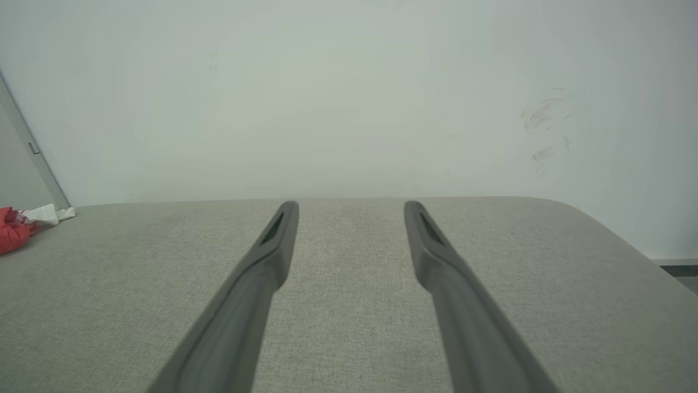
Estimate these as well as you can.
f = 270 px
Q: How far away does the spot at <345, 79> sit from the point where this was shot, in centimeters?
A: 59.2cm
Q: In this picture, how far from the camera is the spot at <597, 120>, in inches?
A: 22.4in
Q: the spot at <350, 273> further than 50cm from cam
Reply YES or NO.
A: NO
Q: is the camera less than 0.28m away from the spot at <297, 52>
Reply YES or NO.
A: NO
